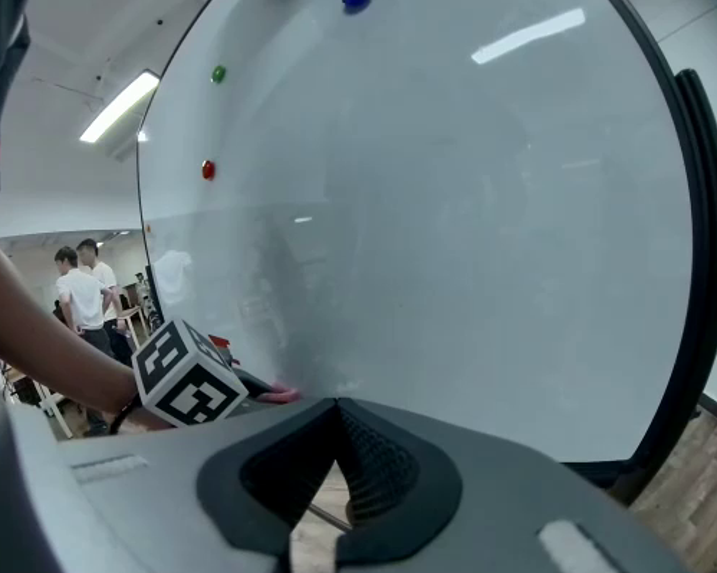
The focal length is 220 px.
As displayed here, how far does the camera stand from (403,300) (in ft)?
0.587

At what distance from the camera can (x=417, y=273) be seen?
0.552 feet

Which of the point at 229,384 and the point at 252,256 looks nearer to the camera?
the point at 229,384

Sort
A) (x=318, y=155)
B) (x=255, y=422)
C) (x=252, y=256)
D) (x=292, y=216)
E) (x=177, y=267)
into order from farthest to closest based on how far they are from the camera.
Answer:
(x=177, y=267) → (x=252, y=256) → (x=292, y=216) → (x=318, y=155) → (x=255, y=422)

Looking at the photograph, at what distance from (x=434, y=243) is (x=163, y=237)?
0.677 m

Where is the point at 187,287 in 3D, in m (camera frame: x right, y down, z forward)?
(-0.398, 0.002, 0.420)

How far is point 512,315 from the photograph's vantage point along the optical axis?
14.1cm

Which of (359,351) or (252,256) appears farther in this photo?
(252,256)

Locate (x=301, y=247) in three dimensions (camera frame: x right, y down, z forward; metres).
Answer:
(-0.059, -0.041, 0.218)

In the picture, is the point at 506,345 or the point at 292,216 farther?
the point at 292,216

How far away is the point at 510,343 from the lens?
14.4 centimetres

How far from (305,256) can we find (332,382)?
15.1 centimetres

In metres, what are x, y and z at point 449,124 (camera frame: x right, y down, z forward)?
(0.066, -0.115, 0.130)

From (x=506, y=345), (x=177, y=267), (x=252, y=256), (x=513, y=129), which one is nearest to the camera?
(x=513, y=129)

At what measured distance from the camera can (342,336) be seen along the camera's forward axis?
0.219m

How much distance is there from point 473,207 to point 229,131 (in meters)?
0.319

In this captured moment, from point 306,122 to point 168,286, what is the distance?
25.23 inches

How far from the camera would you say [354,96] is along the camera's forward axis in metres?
0.153

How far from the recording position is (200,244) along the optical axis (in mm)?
336

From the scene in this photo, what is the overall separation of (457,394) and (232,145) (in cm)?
39.2

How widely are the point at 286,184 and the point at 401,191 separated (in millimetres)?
123

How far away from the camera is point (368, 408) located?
91 millimetres

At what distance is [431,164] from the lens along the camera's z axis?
0.143 m
